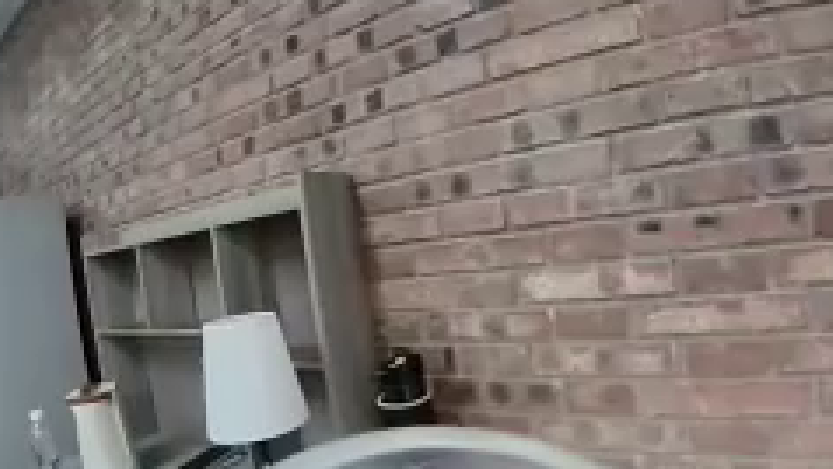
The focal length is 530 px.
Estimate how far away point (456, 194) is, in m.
0.86
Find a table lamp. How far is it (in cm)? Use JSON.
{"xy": [257, 400], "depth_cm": 73.0}
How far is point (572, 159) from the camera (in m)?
0.75
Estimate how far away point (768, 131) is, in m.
0.60
